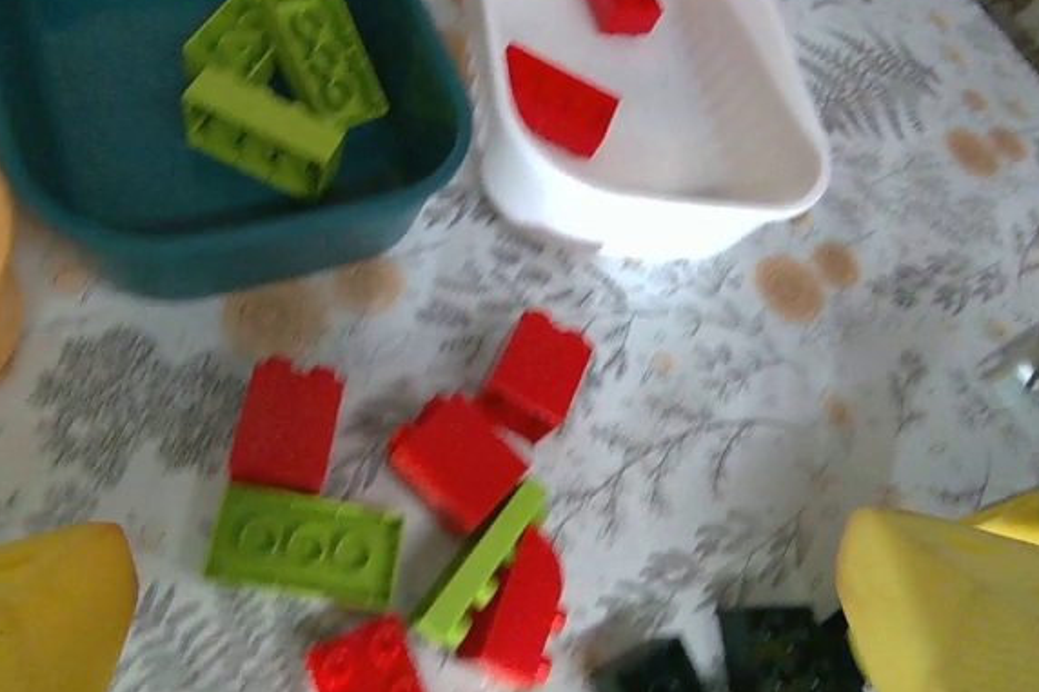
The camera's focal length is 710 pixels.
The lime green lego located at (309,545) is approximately 1.2 in in width.
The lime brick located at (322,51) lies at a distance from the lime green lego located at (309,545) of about 8.1 in.
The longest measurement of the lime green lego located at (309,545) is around 2.5 in.
